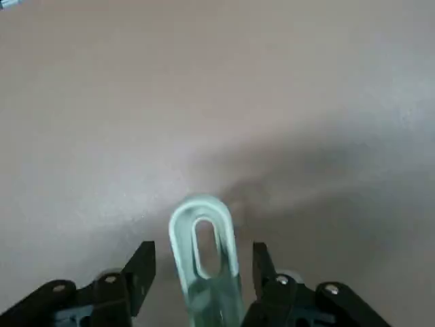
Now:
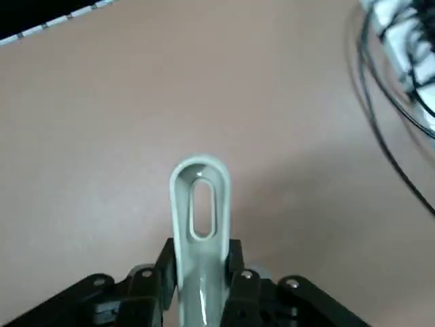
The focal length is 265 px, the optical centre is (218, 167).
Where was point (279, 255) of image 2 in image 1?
out of view
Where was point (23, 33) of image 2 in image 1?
out of view
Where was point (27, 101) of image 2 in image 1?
[2, 118]
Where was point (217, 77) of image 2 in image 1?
[326, 92]
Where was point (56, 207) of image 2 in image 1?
hidden
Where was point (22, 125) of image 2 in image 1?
out of view
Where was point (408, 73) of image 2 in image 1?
out of view
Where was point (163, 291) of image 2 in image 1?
on the gripper
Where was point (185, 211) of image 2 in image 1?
moved
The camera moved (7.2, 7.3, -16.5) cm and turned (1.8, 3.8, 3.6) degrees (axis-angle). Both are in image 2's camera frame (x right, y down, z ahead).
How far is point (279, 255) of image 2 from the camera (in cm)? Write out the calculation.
Match in image 1: out of view, so can't triangulate
Depth by eye: about 36.9 cm
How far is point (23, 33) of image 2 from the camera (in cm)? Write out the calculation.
Match in image 1: out of view, so can't triangulate
Depth by eye: about 39.7 cm
